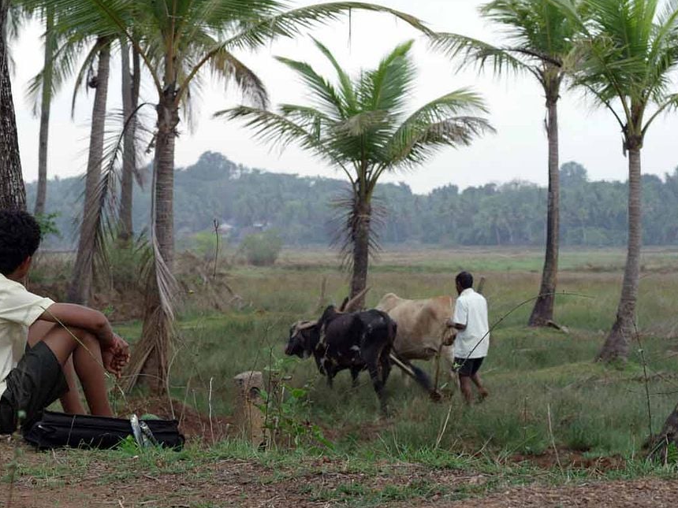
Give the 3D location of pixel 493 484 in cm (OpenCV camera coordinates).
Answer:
(80, 119, 517)

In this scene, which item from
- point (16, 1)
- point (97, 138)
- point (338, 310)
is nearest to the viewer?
point (16, 1)

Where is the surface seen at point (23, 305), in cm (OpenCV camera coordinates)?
(-176, 29, 566)

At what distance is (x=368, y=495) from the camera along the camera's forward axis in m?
4.99

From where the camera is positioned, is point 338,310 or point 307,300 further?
point 307,300

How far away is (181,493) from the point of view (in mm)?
5140

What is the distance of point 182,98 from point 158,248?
192cm

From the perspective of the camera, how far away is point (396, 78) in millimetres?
18185

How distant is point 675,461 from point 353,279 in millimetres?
11688

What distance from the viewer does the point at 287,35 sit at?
11.6 meters

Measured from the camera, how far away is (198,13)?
11.2 meters

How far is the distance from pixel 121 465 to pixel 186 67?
8.56 metres

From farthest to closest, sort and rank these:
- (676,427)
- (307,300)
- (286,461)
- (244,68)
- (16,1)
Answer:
(307,300), (244,68), (16,1), (676,427), (286,461)

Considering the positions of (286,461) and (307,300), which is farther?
(307,300)

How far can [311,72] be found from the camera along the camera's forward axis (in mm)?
18140

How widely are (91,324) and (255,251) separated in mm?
55479

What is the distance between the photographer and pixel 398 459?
6.01 meters

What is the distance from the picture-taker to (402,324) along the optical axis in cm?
1338

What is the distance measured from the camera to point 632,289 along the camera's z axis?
50.2 feet

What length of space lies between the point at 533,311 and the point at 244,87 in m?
7.14

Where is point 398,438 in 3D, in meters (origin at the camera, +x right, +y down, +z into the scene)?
(0.53, 1.65, 9.02)

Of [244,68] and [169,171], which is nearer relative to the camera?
[169,171]

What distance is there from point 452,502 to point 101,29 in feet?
26.6
